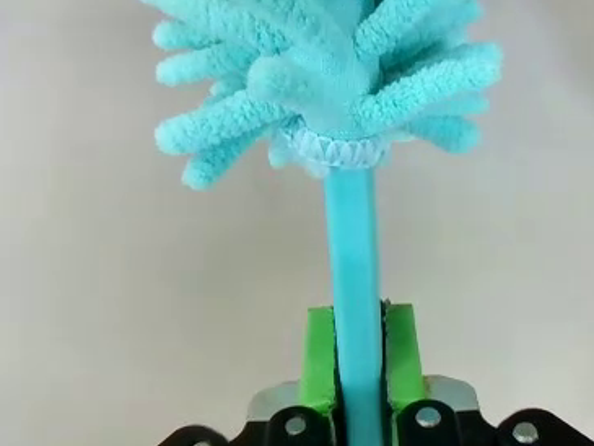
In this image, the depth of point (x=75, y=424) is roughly 30.2cm.
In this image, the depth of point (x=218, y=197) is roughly 26.3cm.
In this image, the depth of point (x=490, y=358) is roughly 27.3cm.
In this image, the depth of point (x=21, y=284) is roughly 28.3cm.
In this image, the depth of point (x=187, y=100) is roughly 25.3cm.
